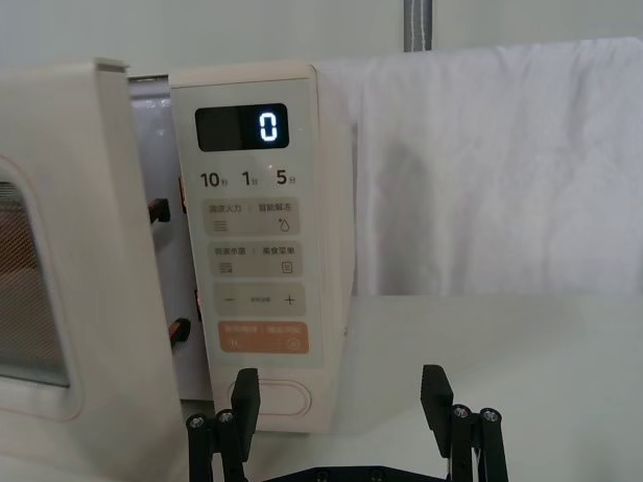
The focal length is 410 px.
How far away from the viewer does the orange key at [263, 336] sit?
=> About 0.261 meters
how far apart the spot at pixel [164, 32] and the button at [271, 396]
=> About 0.683 meters
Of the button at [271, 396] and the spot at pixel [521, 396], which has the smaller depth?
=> The button at [271, 396]
